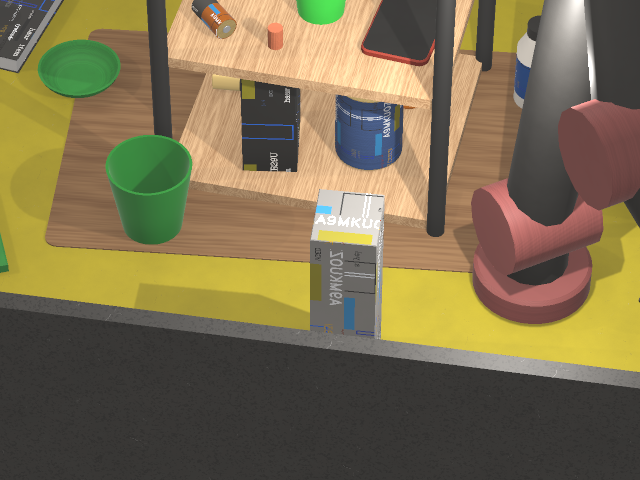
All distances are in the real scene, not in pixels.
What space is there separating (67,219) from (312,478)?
44.6 cm

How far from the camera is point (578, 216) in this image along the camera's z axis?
2.727 meters

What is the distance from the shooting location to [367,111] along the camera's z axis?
112.74 inches

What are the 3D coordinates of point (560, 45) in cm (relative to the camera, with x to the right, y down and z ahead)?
(22.4, -18.1, 249.9)

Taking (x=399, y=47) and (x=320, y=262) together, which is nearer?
(x=320, y=262)

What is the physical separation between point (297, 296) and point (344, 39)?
10.83 inches

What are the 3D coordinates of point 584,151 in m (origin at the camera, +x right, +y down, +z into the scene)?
(0.232, -0.078, 2.351)

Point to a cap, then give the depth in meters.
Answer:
[275,36], 2.792 meters

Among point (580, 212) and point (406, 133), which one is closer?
point (580, 212)

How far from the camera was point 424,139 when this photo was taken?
2.967 meters

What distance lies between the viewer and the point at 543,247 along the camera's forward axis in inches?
107.21

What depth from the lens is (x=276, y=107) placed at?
2.862 m

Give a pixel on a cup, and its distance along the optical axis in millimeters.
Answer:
[150,186], 2900 millimeters

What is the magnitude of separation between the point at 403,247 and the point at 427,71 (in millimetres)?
204

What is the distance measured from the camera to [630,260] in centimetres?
286.0

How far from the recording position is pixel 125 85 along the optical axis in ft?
9.997

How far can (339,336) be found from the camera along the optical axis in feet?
8.263

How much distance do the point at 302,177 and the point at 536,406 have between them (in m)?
0.517

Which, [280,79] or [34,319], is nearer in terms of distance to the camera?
[34,319]
